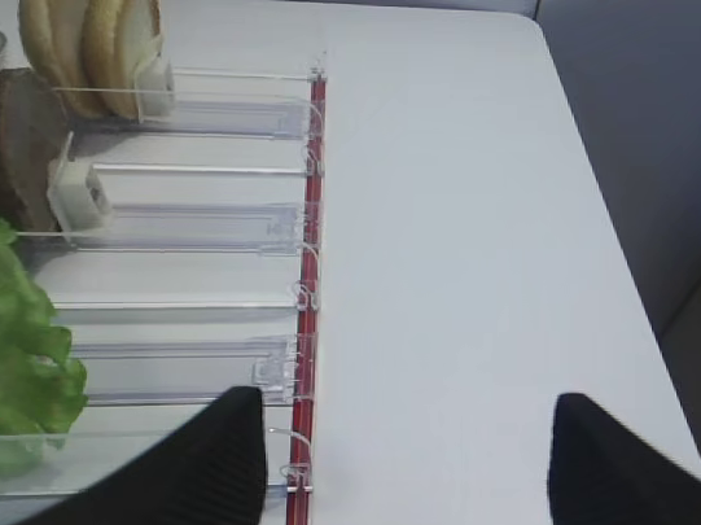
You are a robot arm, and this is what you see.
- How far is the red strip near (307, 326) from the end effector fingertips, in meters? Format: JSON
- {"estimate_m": 0.237}
